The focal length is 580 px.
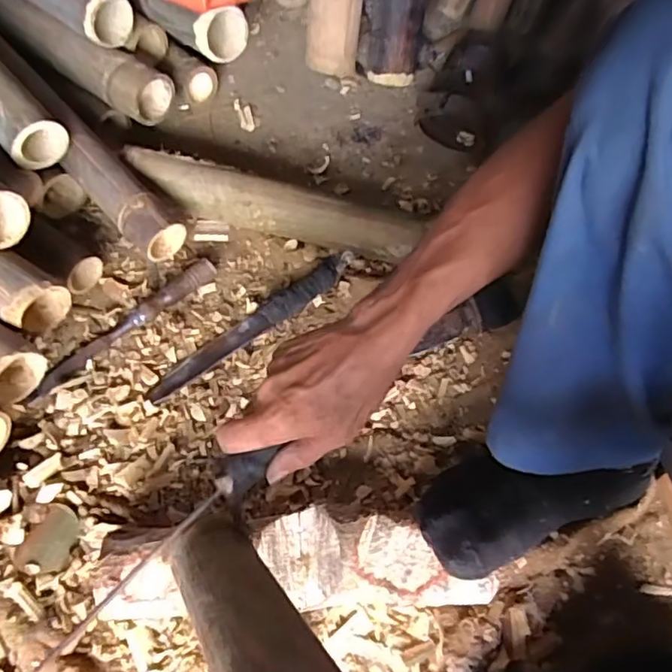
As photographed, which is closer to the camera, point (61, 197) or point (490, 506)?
point (490, 506)

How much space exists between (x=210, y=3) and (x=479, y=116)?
366 millimetres

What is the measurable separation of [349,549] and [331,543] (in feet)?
0.06

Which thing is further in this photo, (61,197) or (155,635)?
(61,197)

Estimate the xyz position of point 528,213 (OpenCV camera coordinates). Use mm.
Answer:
(140, -90, 426)

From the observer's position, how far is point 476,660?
1.631 ft

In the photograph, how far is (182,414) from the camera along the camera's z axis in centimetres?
60.6

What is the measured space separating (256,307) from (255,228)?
0.315 ft

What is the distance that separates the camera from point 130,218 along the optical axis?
0.63 meters

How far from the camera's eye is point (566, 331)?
0.36 metres

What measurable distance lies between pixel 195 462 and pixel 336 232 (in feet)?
0.97

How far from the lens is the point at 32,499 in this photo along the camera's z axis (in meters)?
0.55

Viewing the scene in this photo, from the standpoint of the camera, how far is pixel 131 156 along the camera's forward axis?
68.6 centimetres

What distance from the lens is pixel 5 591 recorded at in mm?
503

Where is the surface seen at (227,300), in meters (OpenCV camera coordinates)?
(-0.126, -0.041, 0.679)

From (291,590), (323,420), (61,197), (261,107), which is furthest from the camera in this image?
(261,107)

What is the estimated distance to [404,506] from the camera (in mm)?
567

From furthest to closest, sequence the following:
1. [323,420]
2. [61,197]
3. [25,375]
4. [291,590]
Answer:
1. [61,197]
2. [25,375]
3. [291,590]
4. [323,420]

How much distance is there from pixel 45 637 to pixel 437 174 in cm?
66.6

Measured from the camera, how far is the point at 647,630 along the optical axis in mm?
519

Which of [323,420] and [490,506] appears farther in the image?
[490,506]

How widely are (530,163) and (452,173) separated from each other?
36.2cm

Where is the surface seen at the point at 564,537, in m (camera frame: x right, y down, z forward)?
(0.212, 0.187, 0.543)
